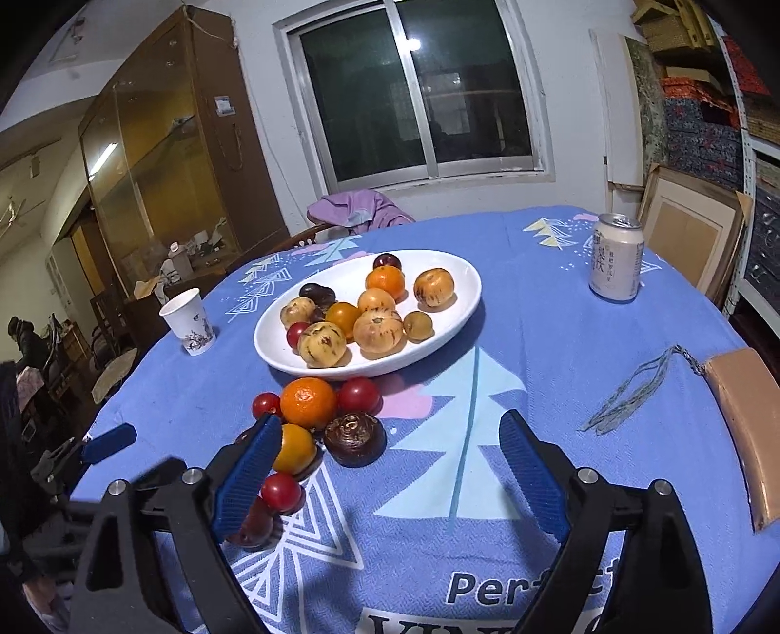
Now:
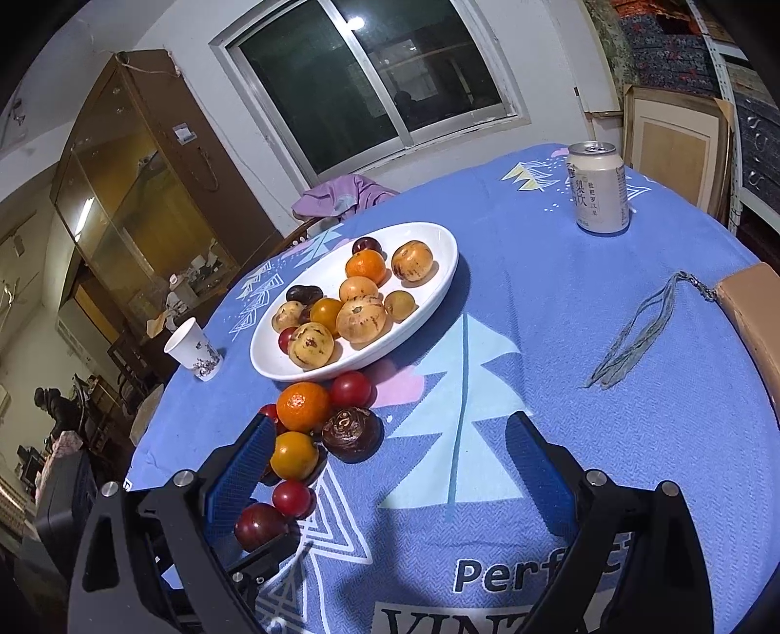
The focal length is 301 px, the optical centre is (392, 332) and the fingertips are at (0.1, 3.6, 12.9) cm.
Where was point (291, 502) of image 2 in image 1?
[281, 496]
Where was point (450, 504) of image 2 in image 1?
[451, 518]
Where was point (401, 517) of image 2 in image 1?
[398, 526]
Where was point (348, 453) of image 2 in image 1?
[350, 456]
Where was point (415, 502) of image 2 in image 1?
[414, 513]
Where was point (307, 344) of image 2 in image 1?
[323, 341]
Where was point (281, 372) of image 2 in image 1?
[287, 363]
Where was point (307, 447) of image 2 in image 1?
[308, 443]
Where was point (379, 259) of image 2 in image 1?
[400, 277]
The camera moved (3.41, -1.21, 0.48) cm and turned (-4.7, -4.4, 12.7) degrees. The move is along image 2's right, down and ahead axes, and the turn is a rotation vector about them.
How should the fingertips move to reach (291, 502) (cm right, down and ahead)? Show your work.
Match in image 1: (281, 496)
Lens distortion: too large to triangulate
Depth ≈ 17.2 cm
Right of the camera ≈ -6.8 cm
Down from the camera ≈ 11.5 cm
From the fingertips = (right, down, depth) - fingertips = (-6.8, 11.5, 17.2) - (0.1, 3.6, 12.9) = (-6.9, 7.9, 4.3) cm
Is that point where the fingertips would close? no
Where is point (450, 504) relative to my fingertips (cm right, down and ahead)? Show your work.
Match in image 1: (451, 518)
Lens distortion: too large to triangulate
Depth ≈ 14.8 cm
Right of the camera ≈ 3.3 cm
Down from the camera ≈ 9.7 cm
From the fingertips = (right, down, depth) - fingertips = (3.3, 9.7, 14.8) - (0.1, 3.6, 12.9) = (3.2, 6.1, 1.9) cm
Is that point where the fingertips would close? no
